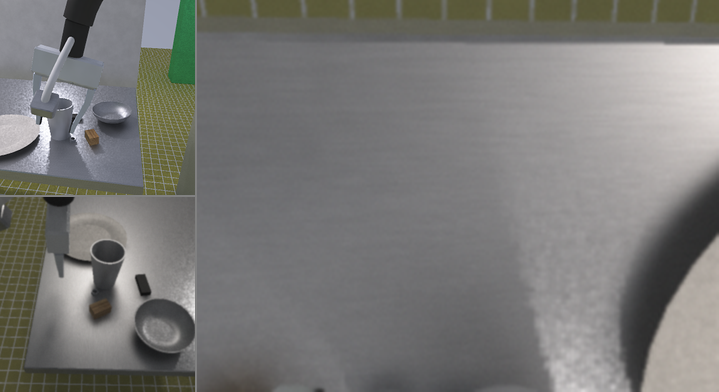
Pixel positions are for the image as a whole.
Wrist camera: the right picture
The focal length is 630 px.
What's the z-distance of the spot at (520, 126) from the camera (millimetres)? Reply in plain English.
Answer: 200 millimetres, roughly.
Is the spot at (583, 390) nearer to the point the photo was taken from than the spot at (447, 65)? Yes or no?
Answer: no
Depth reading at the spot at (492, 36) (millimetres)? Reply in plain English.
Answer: Estimated at 189 millimetres.
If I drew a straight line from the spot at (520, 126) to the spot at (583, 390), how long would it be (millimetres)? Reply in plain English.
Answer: 118 millimetres
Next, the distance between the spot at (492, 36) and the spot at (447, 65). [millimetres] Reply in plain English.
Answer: Estimated: 16 millimetres.
